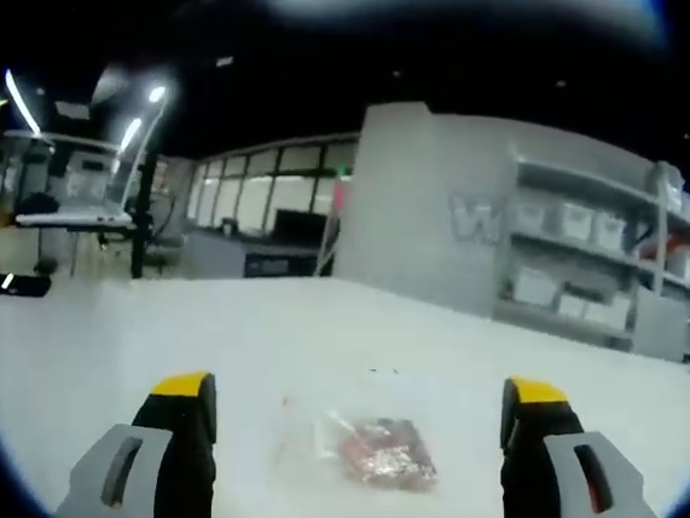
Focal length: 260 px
<question>Can you tell me whether the spot at pixel (254, 327) or the spot at pixel (366, 196) is closer to the camera?</question>
<answer>the spot at pixel (254, 327)</answer>
<question>How far off is the spot at pixel (404, 465) from whoever took this picture?</question>
<answer>142 millimeters</answer>
<question>What's the depth to the spot at pixel (390, 207)?</question>
<answer>2552 millimeters</answer>
